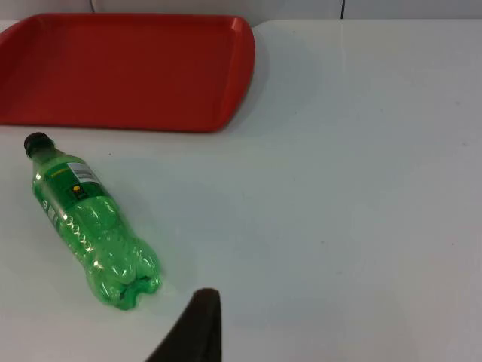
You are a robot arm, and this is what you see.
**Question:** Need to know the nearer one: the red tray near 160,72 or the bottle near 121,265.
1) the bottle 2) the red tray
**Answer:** 1

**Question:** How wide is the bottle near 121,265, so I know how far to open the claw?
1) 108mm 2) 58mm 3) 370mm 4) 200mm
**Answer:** 2

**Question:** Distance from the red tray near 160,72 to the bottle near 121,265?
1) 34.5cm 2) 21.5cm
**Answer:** 1

